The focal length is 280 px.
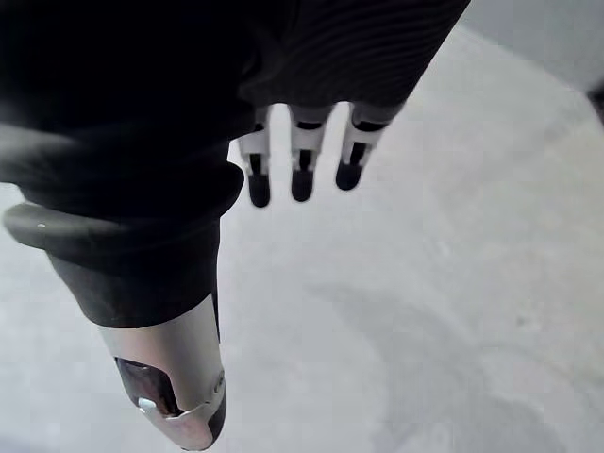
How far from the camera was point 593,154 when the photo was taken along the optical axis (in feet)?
1.715

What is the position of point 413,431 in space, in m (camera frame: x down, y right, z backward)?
(0.156, 0.095, -0.226)

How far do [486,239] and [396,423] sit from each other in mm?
236

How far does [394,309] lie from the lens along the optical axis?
0.264 meters

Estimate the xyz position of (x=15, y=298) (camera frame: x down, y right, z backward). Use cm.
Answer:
(4.1, -18.1, -18.3)

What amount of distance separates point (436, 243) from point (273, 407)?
233 mm

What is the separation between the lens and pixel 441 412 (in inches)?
9.41

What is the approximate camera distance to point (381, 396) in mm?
229

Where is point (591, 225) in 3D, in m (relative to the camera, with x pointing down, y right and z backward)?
(-0.017, 0.448, -0.422)

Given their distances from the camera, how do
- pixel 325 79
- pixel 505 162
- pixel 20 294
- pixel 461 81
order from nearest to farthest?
1. pixel 325 79
2. pixel 20 294
3. pixel 505 162
4. pixel 461 81

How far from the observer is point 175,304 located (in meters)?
0.063

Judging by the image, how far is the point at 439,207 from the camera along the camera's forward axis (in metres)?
0.336

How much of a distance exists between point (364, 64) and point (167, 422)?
0.334ft

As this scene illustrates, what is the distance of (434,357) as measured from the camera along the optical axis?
257 mm

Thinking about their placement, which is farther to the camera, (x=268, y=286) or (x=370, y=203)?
(x=370, y=203)

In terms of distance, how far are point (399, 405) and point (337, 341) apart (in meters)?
0.071

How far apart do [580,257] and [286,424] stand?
0.448 metres

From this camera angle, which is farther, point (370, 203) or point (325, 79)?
point (370, 203)

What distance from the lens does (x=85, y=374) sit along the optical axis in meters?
0.179

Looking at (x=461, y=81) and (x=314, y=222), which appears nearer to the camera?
(x=314, y=222)

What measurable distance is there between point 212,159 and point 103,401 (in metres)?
0.198

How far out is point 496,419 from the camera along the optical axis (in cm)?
25.2

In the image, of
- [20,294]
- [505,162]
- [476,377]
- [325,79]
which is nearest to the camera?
[325,79]
